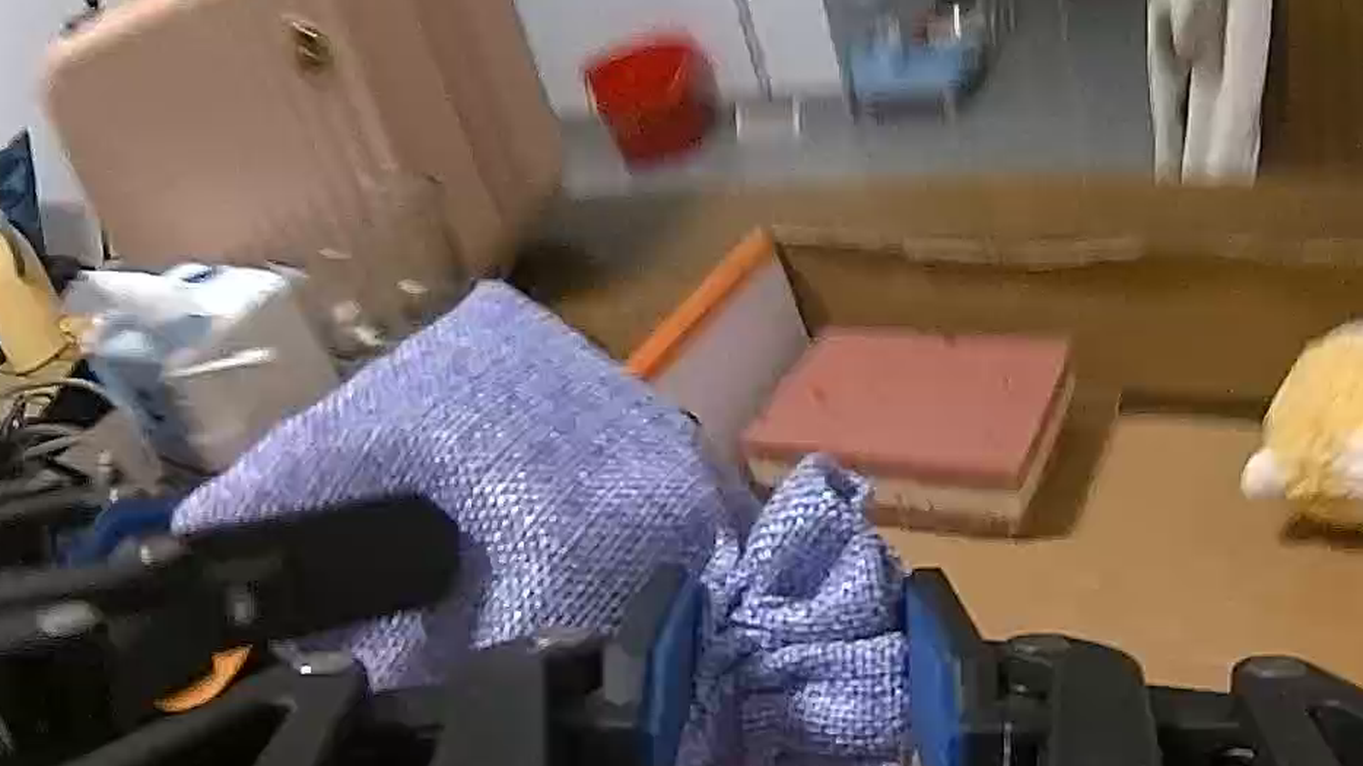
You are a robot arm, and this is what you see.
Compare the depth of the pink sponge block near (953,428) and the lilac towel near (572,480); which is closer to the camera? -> the lilac towel
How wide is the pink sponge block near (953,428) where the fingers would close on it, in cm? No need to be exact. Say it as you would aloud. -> ten centimetres
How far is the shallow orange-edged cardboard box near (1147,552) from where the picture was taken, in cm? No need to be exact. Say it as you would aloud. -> thirty-two centimetres
